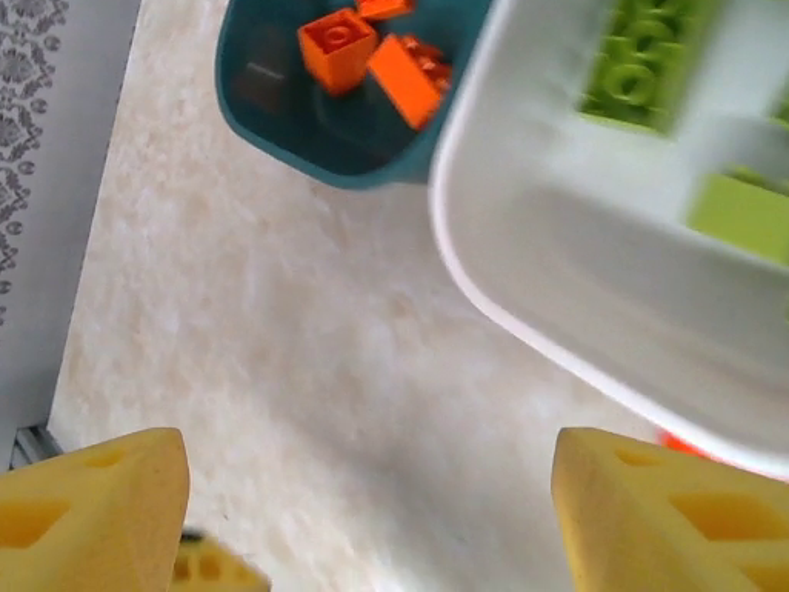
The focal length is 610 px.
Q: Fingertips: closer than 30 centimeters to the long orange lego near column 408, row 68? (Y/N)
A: Y
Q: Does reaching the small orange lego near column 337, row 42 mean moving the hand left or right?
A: Pretty sure it's left.
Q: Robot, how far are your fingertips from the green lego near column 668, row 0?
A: I'd put it at 7.9 inches.
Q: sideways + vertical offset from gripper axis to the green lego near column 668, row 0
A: It's 4.3 inches to the right and 2.1 inches up in the gripper's frame.
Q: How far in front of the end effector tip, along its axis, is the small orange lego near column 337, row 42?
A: Estimated 10.5 inches.
